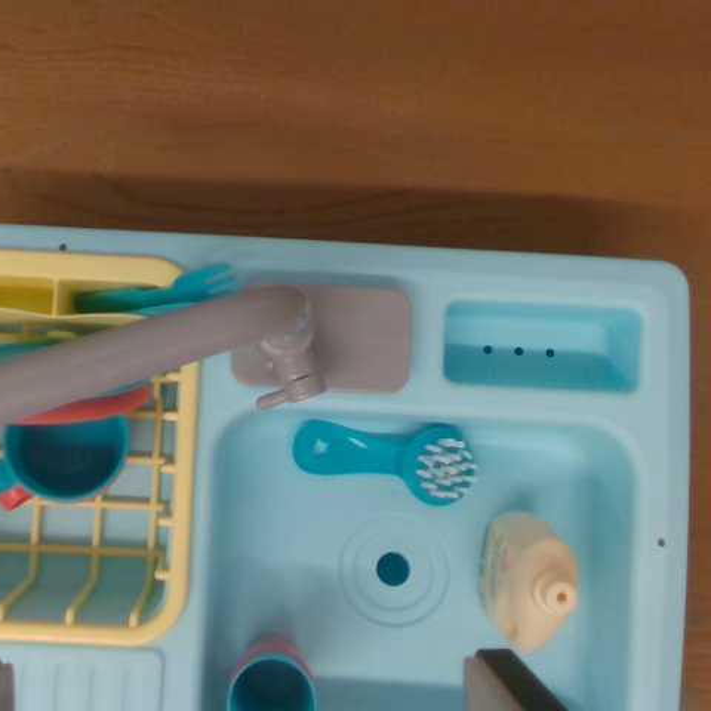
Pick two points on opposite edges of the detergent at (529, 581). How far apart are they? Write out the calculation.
Actual span ≈ 6.8 cm
Opposite edges: (529, 513), (529, 652)
Span in the image = 652 - 513 = 139 px
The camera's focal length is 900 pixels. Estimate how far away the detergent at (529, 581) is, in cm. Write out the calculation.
Depth = focal length * actual span / span in the image = 900 * 6.8 / 139 = 44.0 cm
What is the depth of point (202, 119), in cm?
53.9
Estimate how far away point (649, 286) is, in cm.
43.4
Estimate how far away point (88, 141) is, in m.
0.542
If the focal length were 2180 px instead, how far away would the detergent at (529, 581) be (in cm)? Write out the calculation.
Depth = focal length * actual span / span in the image = 2180 * 6.8 / 139 = 106.6 cm
